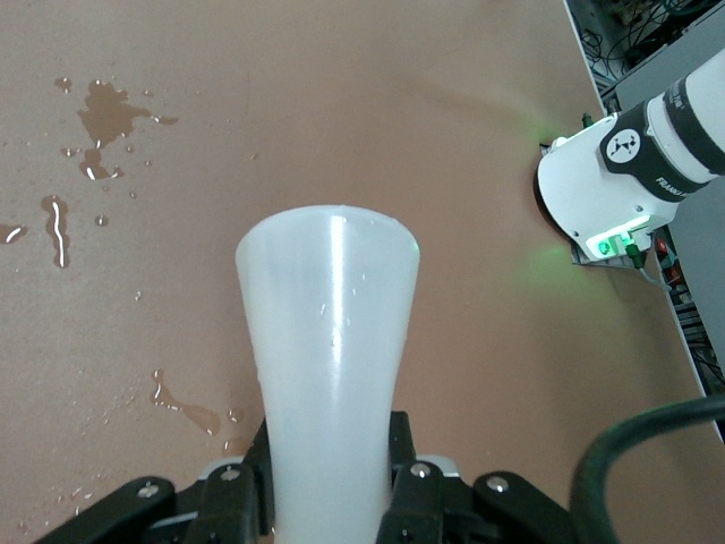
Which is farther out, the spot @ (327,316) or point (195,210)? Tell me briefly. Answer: Probably point (195,210).
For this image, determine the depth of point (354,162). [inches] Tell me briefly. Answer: It's about 18.0 inches away.
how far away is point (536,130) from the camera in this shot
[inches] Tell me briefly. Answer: Approximately 25.4 inches.
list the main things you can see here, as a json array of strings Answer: ["translucent white tapered object", "black gripper fingers", "brown tabletop", "spilled liquid", "white and black robot arm", "dark cable", "wires"]
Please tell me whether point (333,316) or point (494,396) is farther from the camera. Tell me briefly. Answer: Point (494,396) is the more distant one.
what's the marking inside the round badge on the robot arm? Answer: dots joined by lines
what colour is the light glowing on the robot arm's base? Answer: the light on the base is green.
